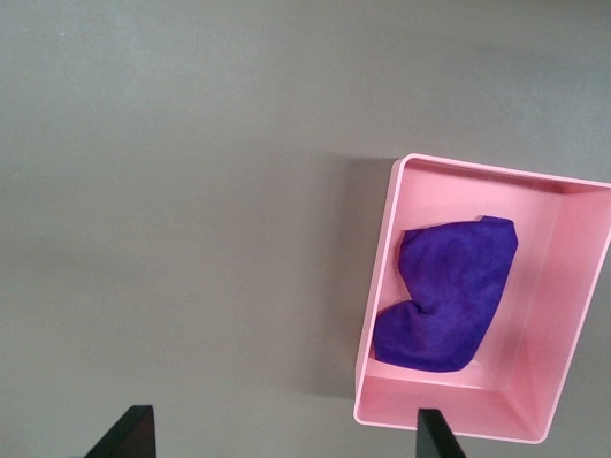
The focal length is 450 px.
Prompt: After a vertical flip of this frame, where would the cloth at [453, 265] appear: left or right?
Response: Right.

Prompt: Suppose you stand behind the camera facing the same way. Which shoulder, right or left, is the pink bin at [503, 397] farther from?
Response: Left.

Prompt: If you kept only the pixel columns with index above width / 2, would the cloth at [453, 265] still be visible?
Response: Yes.

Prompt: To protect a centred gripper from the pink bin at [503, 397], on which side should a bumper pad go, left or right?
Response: Right.

